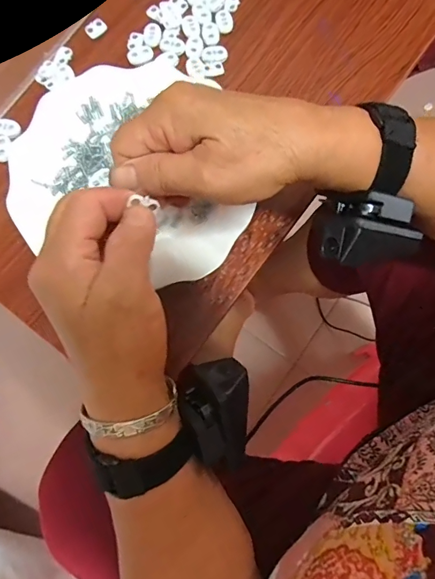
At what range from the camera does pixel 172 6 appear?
36.8cm

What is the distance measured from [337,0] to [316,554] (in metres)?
0.442

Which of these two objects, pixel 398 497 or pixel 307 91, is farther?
pixel 307 91

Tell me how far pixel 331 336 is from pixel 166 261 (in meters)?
0.626

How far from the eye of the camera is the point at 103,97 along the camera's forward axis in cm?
33.2

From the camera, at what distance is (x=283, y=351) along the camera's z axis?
0.839 metres

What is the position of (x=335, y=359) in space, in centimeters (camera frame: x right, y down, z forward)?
(24.2, 14.5, 85.0)

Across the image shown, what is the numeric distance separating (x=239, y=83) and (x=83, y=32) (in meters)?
0.146

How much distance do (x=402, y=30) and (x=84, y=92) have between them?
281mm

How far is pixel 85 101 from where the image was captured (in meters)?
0.330

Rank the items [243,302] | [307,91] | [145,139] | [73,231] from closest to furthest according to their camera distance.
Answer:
[73,231] < [145,139] < [307,91] < [243,302]

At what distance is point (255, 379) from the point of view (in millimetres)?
818

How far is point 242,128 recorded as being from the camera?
207 mm

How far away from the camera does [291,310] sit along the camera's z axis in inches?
33.32

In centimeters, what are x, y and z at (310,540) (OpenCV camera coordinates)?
(5.7, 15.5, 25.5)

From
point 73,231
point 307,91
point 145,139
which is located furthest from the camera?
point 307,91

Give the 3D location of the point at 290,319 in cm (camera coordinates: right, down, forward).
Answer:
(15.0, 6.2, 84.6)

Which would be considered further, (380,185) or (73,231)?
(380,185)

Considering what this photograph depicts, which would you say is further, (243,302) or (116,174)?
(243,302)

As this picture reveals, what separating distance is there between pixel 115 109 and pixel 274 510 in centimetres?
37.8

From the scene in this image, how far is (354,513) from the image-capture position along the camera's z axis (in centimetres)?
23.5

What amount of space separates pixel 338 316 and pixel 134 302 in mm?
710

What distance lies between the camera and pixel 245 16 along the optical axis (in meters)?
0.370
